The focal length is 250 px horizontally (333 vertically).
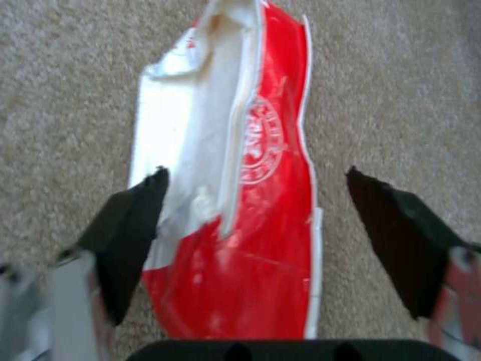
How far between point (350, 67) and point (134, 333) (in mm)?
210

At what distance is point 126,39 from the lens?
6.04 inches

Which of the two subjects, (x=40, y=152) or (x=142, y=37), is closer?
(x=40, y=152)

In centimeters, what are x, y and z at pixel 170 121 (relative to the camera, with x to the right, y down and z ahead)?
(-4.1, -2.6, 14.0)

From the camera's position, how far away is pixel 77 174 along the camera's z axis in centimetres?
12.4

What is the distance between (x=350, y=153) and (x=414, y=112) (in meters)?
0.09

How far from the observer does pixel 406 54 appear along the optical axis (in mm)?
235

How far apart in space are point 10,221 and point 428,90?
1.040ft

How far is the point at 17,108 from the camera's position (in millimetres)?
124

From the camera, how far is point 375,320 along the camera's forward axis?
147 mm

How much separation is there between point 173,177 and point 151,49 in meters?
0.07

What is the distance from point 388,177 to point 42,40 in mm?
237

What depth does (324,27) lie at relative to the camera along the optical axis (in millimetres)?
209

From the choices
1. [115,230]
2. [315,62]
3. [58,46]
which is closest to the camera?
[115,230]

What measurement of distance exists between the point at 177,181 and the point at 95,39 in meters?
0.09

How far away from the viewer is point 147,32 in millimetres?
159

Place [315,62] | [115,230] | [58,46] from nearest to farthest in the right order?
1. [115,230]
2. [58,46]
3. [315,62]

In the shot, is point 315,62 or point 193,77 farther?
point 315,62

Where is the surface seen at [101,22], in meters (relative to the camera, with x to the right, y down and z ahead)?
(-0.089, -0.076, 0.152)

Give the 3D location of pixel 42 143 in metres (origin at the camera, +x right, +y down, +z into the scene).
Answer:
(-0.102, -0.015, 0.123)

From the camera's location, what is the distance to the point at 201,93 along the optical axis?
0.14 meters

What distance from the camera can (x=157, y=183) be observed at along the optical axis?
0.11 m

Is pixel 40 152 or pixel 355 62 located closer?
pixel 40 152
